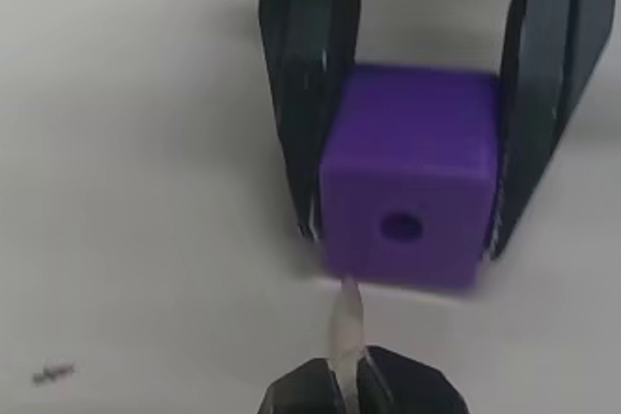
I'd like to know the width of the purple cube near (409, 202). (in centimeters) About 2.9 cm.
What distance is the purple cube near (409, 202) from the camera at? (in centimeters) About 12.3 cm.
